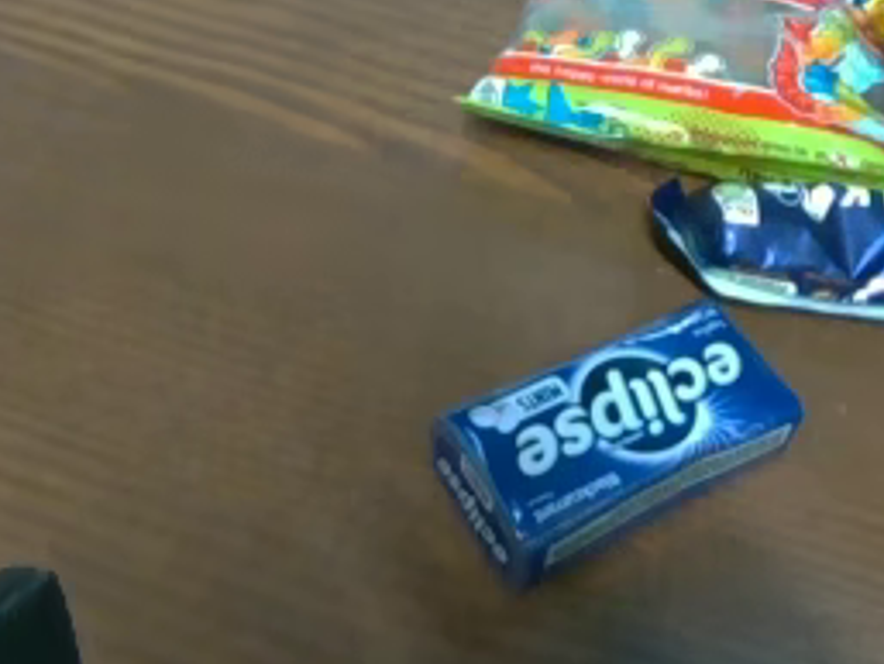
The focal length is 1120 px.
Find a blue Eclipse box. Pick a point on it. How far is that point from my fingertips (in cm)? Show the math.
Where the fingertips would meet: pixel (568, 635), depth ≈ 9.5 cm
Blue Eclipse box: pixel (613, 435), depth ≈ 24.7 cm
Ahead = object depth - fingertip depth = 24.7 - 9.5 = 15.2 cm
Right of the fingertips ≈ 0.8 cm
Down from the fingertips ≈ 0.9 cm
Distance = √(ahead² + right² + down²) = √(15.2² + 0.8² + 0.9²) = 15.2 cm
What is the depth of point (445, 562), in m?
0.245
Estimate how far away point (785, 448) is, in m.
0.278
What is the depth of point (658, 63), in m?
0.336
